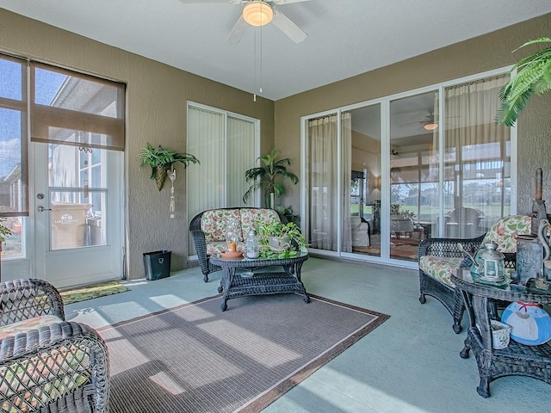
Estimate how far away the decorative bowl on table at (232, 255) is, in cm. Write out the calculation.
Opposite edges: (220, 255), (242, 254)
Real span ~ 24.1 cm
Span in the image = sqrt((242 - 220)**2 + (255 - 254)**2) = 22 px
Focal length ~ 290 px
Distance = focal length * real span / span in the image = 290 * 24.1 / 22 = 317.7 cm
